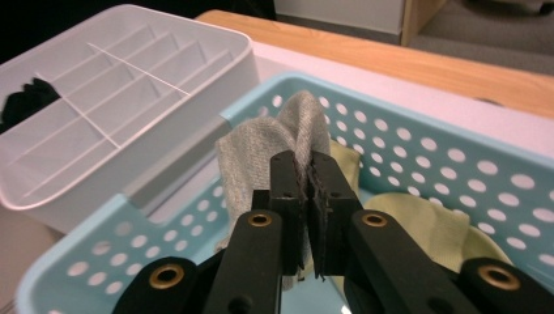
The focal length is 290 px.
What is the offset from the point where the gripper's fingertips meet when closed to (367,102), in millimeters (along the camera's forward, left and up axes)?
(63, -48, 40)

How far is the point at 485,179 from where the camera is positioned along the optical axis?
0.490ft

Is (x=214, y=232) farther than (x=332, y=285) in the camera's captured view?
Yes

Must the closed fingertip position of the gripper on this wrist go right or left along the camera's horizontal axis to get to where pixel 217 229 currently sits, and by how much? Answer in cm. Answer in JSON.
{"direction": "left", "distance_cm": 5.6}

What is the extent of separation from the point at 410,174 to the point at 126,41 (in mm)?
408

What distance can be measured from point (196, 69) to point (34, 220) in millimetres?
237

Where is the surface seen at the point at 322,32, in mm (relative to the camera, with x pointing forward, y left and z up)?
(448, -73, 198)

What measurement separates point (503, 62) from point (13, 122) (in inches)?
60.60

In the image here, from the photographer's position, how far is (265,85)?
209 mm

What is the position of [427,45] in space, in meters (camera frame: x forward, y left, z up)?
(1.344, -0.723, 0.532)

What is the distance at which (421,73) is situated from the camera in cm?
33.6

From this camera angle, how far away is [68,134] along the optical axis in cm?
28.4

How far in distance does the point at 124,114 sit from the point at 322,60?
244 mm

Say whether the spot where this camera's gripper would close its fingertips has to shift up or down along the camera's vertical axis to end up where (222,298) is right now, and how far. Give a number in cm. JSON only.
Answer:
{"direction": "down", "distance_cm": 1.7}

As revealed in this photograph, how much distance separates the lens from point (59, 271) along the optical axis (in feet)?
0.493

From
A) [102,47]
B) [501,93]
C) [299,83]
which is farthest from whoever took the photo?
[102,47]

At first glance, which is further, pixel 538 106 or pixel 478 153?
pixel 538 106

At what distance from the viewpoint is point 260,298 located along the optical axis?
0.156 feet

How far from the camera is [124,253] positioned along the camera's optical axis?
175mm

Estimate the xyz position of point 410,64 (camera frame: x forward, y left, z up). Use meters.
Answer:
(0.352, -0.168, 0.115)

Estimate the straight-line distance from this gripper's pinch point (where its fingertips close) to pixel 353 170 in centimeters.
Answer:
10.7

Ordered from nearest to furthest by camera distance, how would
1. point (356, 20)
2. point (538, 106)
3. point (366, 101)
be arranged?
point (366, 101)
point (538, 106)
point (356, 20)

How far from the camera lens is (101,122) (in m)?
0.297

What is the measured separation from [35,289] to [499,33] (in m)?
1.738

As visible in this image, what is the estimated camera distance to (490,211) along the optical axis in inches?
6.26

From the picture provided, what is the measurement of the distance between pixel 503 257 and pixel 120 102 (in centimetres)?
35.0

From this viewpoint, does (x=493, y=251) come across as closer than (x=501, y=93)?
Yes
